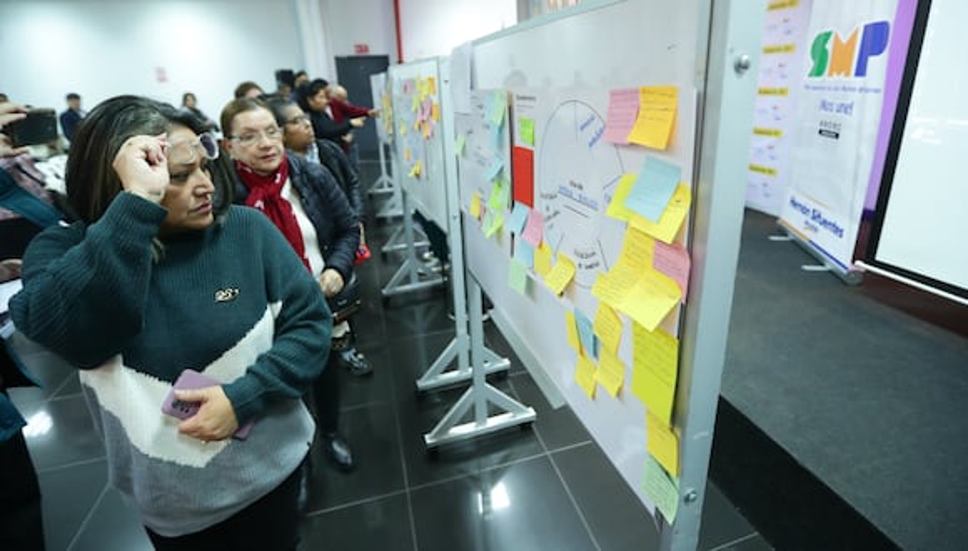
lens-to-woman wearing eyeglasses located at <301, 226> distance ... 6.9 ft
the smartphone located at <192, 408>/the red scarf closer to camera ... the smartphone
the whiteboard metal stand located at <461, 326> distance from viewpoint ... 9.0 ft
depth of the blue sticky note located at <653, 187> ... 3.4 ft
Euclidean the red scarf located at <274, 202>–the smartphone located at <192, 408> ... 3.1 ft
